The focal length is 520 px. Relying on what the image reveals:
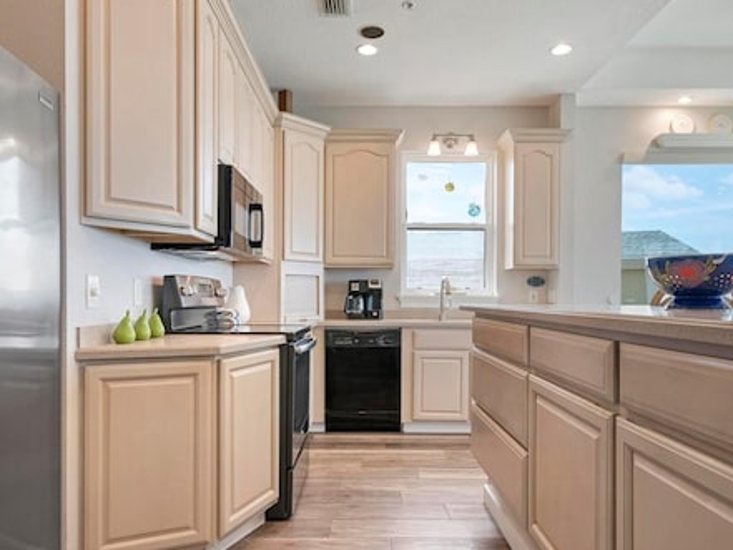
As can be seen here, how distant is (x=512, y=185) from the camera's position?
4437 mm

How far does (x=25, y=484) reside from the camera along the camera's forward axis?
1519 millimetres

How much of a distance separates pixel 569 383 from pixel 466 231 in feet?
11.4

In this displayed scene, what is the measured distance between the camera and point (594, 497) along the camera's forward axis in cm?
127

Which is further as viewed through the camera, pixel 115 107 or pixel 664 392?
pixel 115 107

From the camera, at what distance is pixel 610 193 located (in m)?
4.59

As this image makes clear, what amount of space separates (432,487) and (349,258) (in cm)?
213

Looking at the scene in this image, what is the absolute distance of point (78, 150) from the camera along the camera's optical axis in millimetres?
1879

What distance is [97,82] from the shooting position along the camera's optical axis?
6.25 feet

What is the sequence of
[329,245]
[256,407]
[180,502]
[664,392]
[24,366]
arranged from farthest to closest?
1. [329,245]
2. [256,407]
3. [180,502]
4. [24,366]
5. [664,392]

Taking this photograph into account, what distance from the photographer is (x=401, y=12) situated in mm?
3164

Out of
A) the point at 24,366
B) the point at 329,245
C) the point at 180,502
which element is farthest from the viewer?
the point at 329,245

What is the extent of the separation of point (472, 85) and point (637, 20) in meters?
1.31

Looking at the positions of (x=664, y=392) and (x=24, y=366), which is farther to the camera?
(x=24, y=366)

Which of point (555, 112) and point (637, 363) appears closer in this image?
point (637, 363)

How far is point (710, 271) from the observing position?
149 centimetres

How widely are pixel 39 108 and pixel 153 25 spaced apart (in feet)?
2.10

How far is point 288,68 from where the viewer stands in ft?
13.1

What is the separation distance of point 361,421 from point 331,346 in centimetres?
65

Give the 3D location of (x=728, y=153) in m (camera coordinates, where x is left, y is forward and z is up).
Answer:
(-3.17, 4.64, 1.06)

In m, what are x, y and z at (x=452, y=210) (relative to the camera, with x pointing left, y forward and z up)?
(-0.80, 4.86, 0.60)

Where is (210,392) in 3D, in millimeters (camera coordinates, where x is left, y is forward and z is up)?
(594, 1942, -450)

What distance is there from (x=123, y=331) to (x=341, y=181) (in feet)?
8.96
